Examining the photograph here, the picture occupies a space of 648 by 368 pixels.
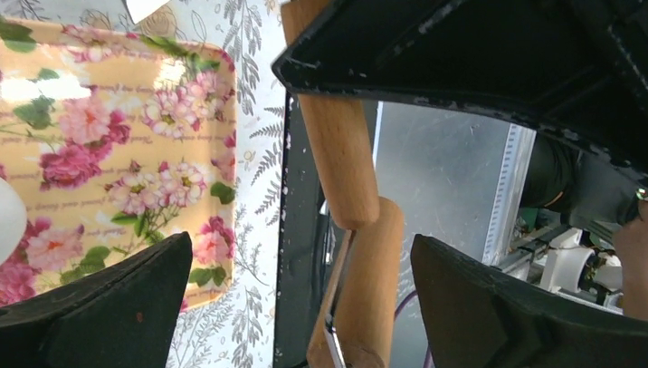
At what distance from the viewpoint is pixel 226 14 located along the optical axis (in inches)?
11.88

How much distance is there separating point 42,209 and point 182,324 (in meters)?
0.156

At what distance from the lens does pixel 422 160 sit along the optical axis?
521 mm

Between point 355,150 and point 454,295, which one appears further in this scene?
point 355,150

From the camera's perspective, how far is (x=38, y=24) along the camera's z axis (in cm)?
21.3

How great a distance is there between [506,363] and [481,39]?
0.080m

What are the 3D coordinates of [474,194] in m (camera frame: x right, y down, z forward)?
(0.246, 0.018, 0.646)

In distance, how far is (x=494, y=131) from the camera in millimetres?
639

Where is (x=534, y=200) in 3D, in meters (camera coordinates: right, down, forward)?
(0.474, 0.039, 0.892)

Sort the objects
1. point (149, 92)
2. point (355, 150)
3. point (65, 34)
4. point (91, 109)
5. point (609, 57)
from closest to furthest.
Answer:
point (609, 57), point (355, 150), point (65, 34), point (91, 109), point (149, 92)

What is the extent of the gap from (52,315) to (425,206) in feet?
1.716

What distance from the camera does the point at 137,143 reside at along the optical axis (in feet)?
0.900

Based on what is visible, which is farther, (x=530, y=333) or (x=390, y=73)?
(x=390, y=73)

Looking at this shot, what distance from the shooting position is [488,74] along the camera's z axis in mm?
110

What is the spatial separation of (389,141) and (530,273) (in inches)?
25.54

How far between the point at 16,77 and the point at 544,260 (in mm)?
1018

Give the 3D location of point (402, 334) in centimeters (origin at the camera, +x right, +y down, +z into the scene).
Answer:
(12.2, 23.4, 60.3)

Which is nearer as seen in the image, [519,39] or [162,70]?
[519,39]

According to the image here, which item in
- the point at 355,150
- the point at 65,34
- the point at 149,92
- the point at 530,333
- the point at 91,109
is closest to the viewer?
the point at 530,333

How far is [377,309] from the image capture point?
0.135 m

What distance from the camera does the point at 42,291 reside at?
254 millimetres

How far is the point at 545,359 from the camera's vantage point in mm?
66

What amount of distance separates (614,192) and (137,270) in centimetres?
111.4
